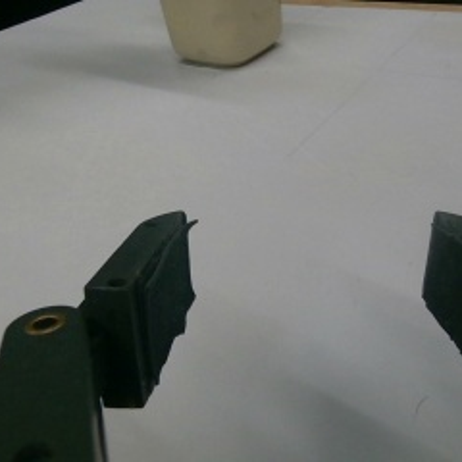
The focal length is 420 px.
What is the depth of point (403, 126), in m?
0.245
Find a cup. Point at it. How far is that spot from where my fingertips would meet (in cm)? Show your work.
Where the fingertips would meet: pixel (307, 255), depth ≈ 11.2 cm
Cup: pixel (222, 29), depth ≈ 31.9 cm
Forward = object depth - fingertip depth = 31.9 - 11.2 = 20.7 cm
Right of the fingertips ≈ -4.9 cm
Down from the fingertips ≈ -16.0 cm
Total distance = √(forward² + right² + down²) = √(20.7² + (-4.9)² + (-16.0)²) = 26.6 cm
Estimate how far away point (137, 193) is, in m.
0.224
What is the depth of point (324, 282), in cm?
16.4
